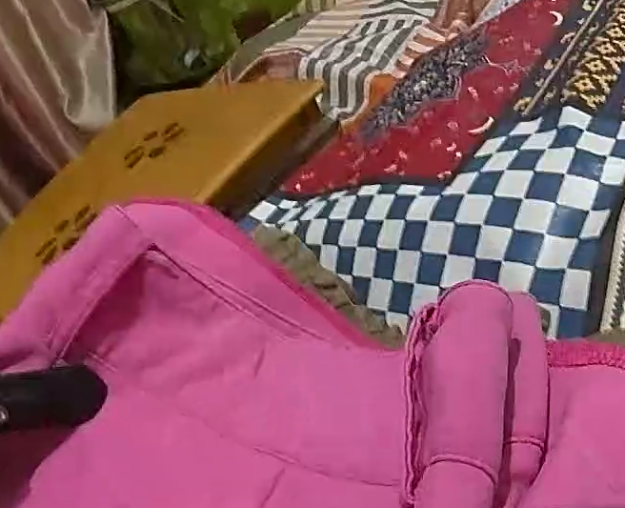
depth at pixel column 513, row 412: 0.120 m
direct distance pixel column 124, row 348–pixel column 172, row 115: 0.521 m
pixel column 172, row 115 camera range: 0.674 m
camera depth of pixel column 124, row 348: 0.202 m
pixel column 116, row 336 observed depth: 0.204 m
